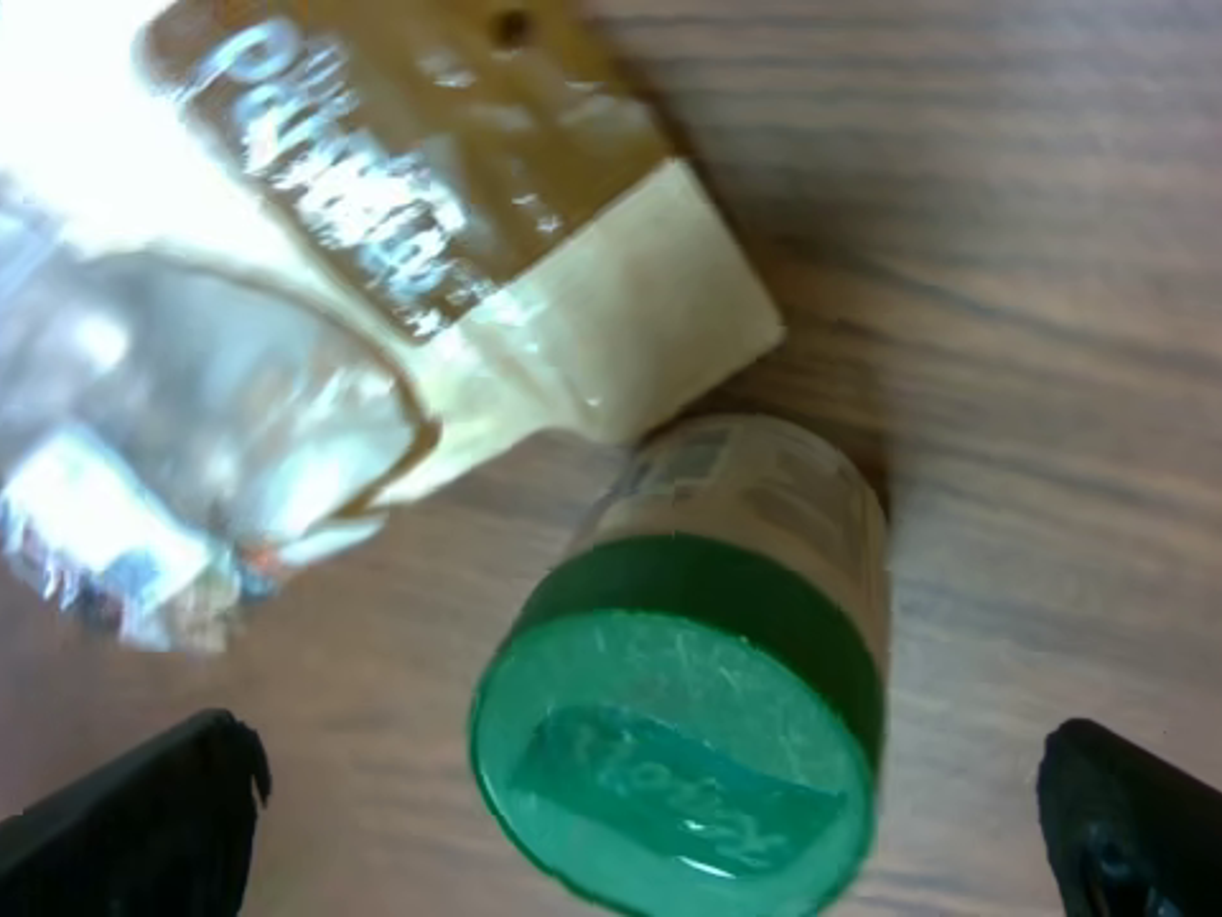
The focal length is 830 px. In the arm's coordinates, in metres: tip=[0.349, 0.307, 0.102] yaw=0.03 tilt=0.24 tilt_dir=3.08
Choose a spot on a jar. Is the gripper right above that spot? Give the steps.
Jar: pixel (688, 689)
Going straight down, the gripper lands at: (704, 647)
Offset right in the image ≈ -0.002 m
Offset up in the image ≈ -0.007 m
Image right, in the arm's axes = (cos(yaw), sin(yaw)) = (cos(0.03), sin(0.03)) = (1.000, 0.030)
Image up, in the arm's axes = (-sin(yaw), cos(yaw)) = (-0.030, 1.000)
Move = offset right · image right + offset up · image up = -0.002 · (1.000, 0.030) + (-0.007) · (-0.030, 1.000) = (-0.002, -0.007) m
New position = tip + move = (0.349, 0.307) + (-0.002, -0.007) = (0.347, 0.300) m
Length of the move = √((-0.002)² + (-0.007)²) = 0.007 m
Lined up (within 0.02 m)? 0.007 < 0.02, so yes
